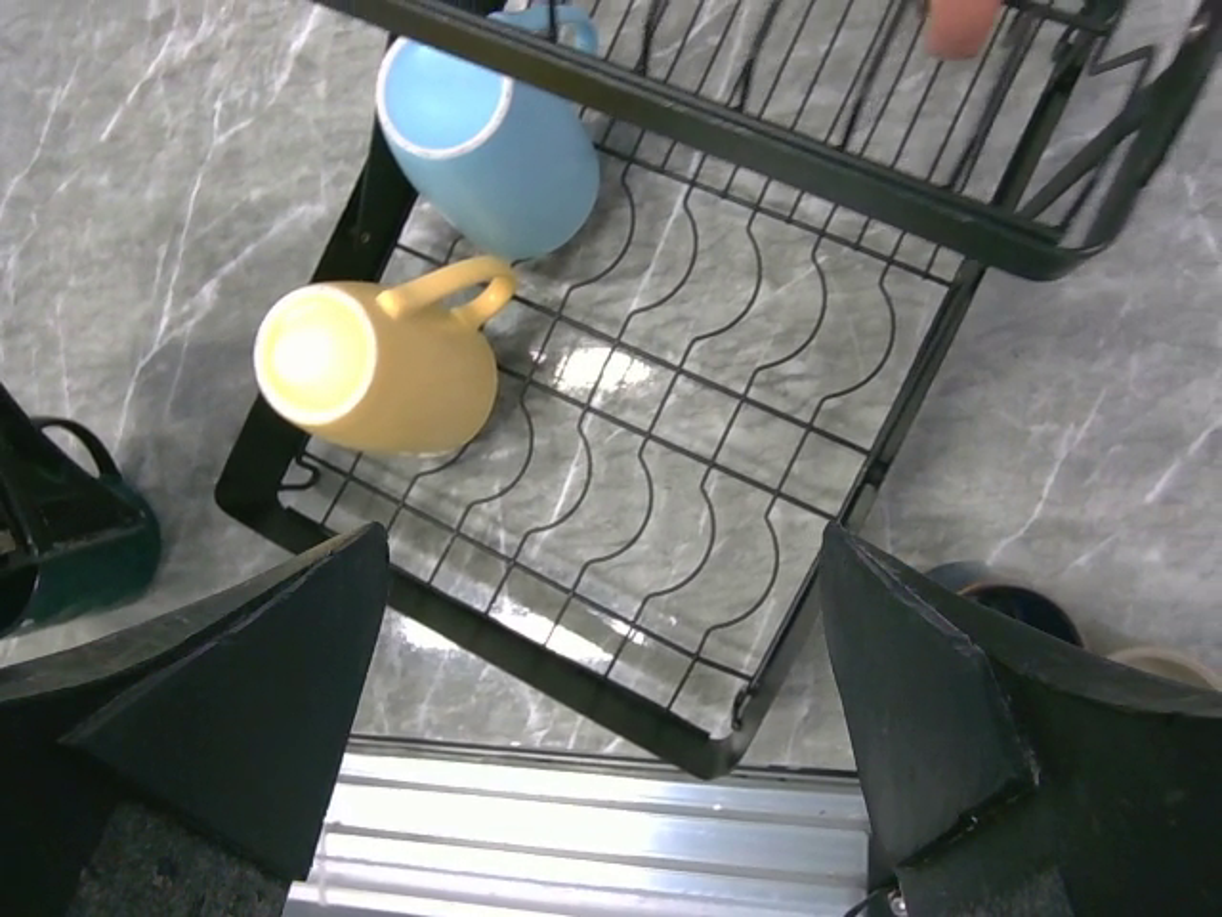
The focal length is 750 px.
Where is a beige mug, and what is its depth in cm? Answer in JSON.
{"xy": [375, 367], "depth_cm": 29.9}
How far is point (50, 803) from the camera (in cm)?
6.4
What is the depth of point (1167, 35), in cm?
36.3
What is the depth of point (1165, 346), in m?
0.359
